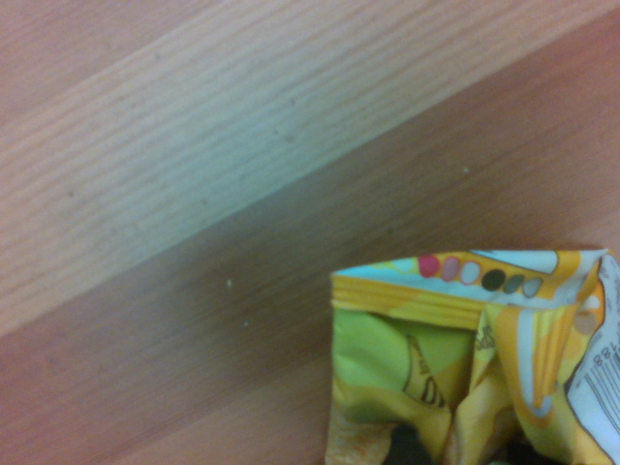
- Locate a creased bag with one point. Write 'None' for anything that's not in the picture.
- 465,368
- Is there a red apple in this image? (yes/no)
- No.
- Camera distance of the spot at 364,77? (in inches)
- 5.3 inches.
